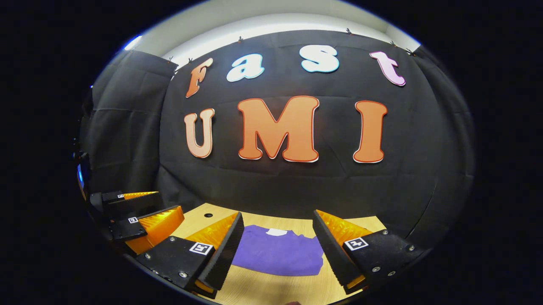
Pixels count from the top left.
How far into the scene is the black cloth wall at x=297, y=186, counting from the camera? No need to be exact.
61 centimetres.
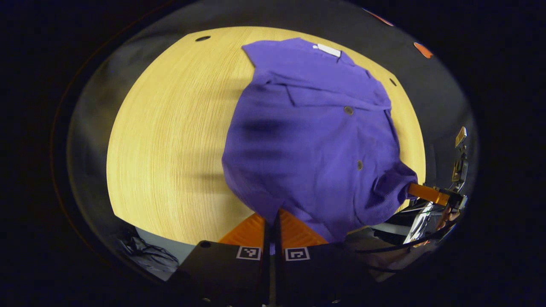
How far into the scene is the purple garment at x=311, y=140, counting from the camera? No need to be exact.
22 centimetres.
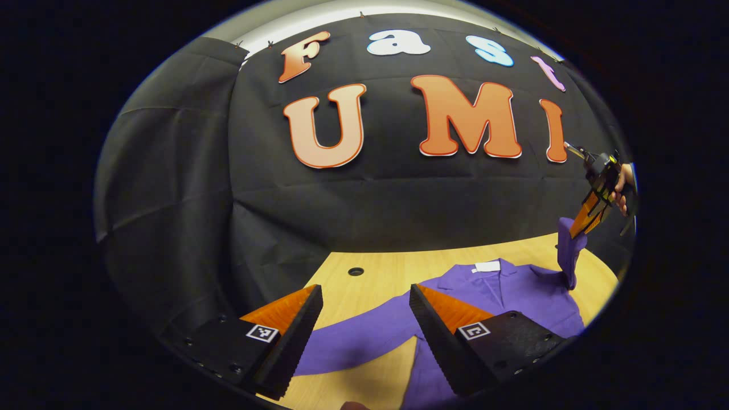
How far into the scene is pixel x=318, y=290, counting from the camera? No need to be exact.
13 centimetres.
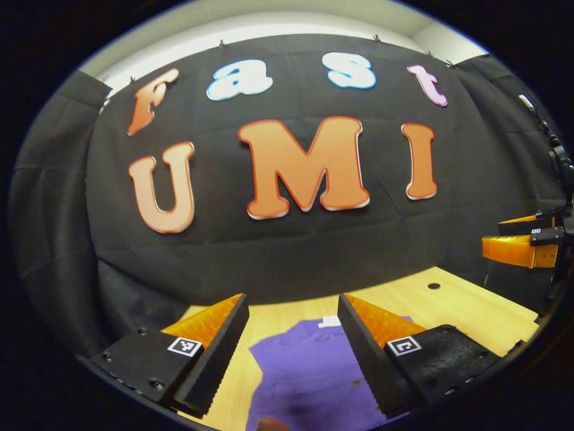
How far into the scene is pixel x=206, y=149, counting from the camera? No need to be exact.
56 centimetres.
